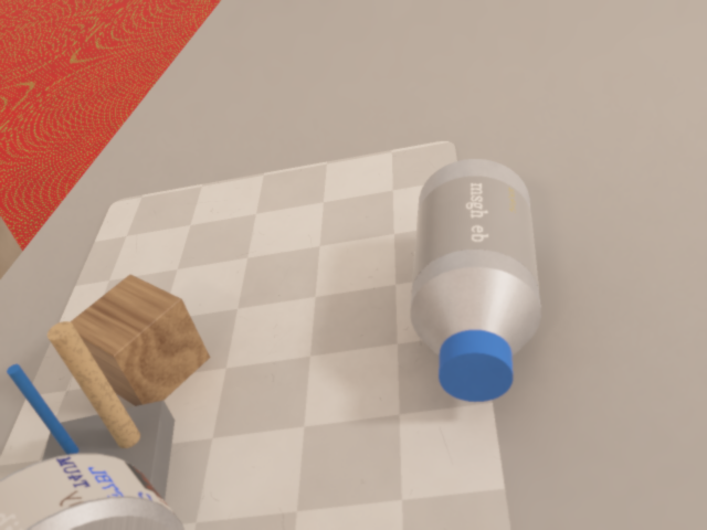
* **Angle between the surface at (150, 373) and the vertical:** 0°
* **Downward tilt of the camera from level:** 38°
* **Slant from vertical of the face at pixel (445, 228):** 70°
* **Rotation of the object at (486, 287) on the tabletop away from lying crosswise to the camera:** 84°
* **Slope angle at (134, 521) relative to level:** 89°
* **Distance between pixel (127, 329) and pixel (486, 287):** 17 cm
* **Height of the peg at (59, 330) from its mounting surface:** 7 cm
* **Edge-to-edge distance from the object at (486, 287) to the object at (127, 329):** 11 cm
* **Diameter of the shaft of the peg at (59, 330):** 1 cm
